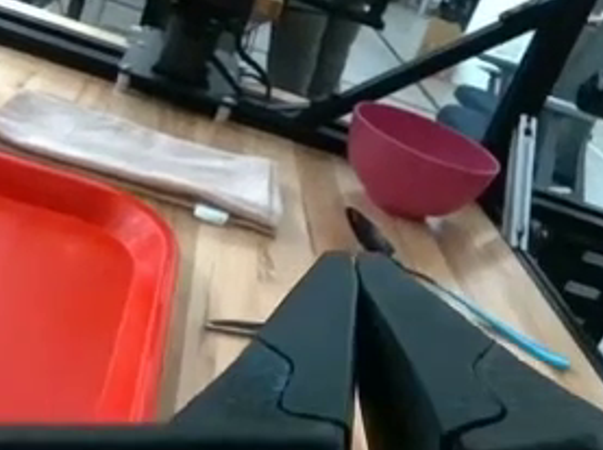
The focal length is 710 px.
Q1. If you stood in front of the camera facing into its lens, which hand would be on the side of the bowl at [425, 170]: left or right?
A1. Left.

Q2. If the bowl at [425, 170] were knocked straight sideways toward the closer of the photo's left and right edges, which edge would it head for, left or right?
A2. Right.

